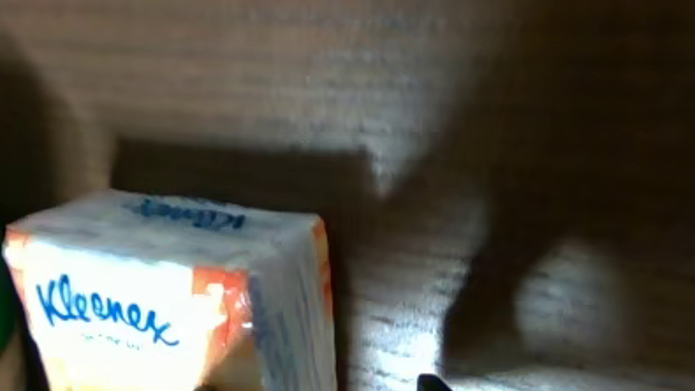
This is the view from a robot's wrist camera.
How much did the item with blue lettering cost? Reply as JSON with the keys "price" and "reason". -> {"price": null, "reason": "The photo doesn't show what it cost, so I can't tell."}
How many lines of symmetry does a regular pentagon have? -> A regular pentagon has five lines of symmetry.
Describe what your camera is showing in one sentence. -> A white and orange Kleenex tissue pack sits at the lower left on a brown, wood-like surface, with dark shadows falling across it.
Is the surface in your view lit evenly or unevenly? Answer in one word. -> Unevenly
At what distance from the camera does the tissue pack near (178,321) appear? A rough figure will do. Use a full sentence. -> Seen from the camera, the tissue pack near (178,321) lies at a depth of 3 in.
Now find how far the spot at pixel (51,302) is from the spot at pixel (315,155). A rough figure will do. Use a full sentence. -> Measured point to point, the spot at pixel (315,155) and the spot at pixel (51,302) are 2 in apart.
